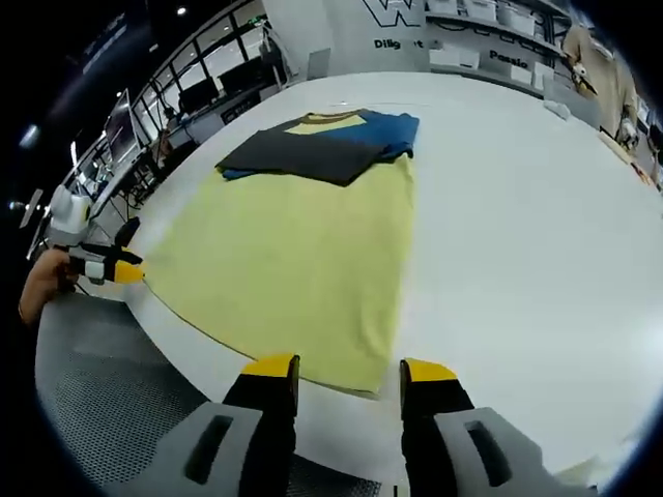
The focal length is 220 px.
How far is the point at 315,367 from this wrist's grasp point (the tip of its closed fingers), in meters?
0.03

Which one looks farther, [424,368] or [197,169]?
[197,169]

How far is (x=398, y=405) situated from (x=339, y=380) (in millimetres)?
40

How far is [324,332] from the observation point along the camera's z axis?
14.0 cm

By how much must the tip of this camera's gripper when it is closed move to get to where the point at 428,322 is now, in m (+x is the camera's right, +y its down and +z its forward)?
(0.044, -0.014, 0.004)

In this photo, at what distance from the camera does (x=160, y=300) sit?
190mm

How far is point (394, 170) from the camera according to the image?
0.22 m

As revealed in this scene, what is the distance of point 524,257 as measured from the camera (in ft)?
0.46

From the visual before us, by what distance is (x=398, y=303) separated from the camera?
14.3cm

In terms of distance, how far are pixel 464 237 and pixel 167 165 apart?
3029 millimetres

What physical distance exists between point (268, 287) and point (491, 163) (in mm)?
294

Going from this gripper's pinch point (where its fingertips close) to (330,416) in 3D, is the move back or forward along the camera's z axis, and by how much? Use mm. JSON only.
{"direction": "back", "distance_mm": 19}

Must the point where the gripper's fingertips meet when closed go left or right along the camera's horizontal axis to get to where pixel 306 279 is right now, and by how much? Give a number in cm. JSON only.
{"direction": "left", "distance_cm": 4.1}

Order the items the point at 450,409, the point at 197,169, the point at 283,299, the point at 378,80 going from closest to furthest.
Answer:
1. the point at 450,409
2. the point at 283,299
3. the point at 197,169
4. the point at 378,80

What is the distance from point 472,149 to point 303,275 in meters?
0.28

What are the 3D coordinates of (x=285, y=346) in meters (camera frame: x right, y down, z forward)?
(-0.041, 0.061, 0.139)

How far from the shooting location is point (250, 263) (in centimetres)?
18.7

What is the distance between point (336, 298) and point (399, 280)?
0.154 ft

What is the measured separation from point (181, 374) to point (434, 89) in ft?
2.57

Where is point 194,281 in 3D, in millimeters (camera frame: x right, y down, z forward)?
(-159, 23, 192)

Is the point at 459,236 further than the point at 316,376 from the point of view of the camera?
Yes

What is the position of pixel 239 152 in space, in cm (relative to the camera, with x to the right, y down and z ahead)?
(-19.6, -20.1, 34.2)

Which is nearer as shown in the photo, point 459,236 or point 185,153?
point 459,236

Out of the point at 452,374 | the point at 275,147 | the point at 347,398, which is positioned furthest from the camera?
the point at 275,147

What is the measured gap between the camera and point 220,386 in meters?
0.13

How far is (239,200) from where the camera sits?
25.1cm

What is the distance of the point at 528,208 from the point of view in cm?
16.5
